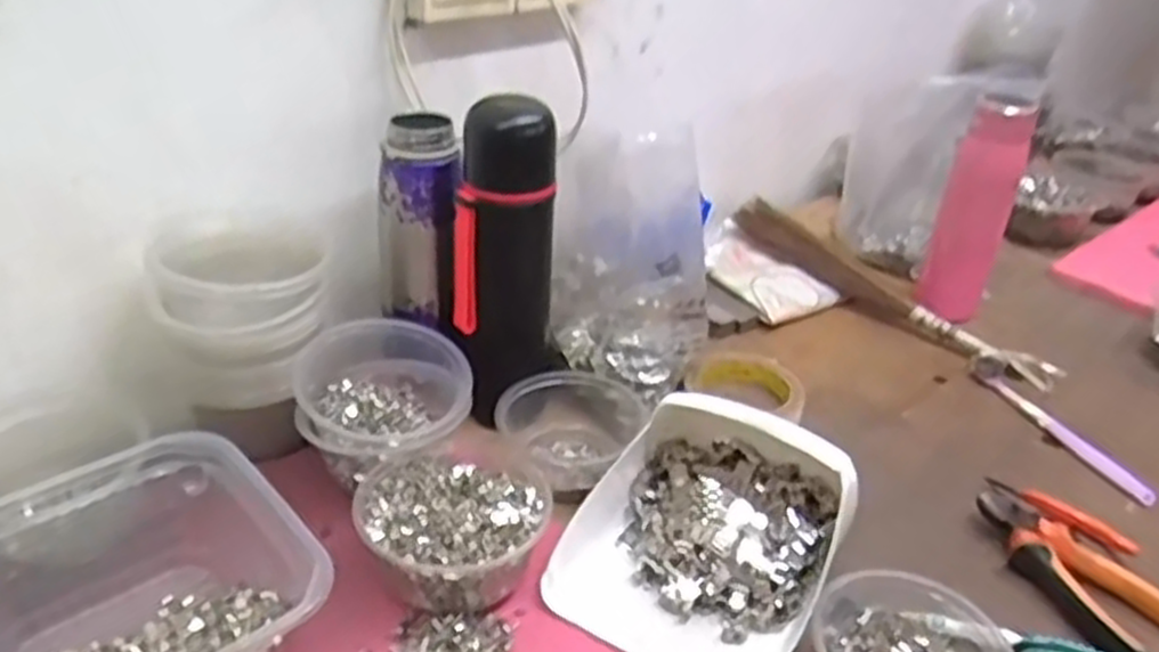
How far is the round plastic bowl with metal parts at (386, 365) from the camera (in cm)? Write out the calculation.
Opposite edges: (292, 383), (473, 383)
Actual size ≈ 12.5 cm
Apparent size = 473 − 292 = 181 px
Focal length ≈ 910 px
Distance = focal length × actual size / apparent size = 910 × 12.5 / 181 = 62.8 cm
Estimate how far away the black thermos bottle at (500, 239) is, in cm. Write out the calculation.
Opposite edges: (481, 99), (494, 426)
Actual size ≈ 23.8 cm
Apparent size = √((494 − 481)² + (426 − 99)²) = 327 px
Distance = focal length × actual size / apparent size = 910 × 23.8 / 327 = 66.2 cm
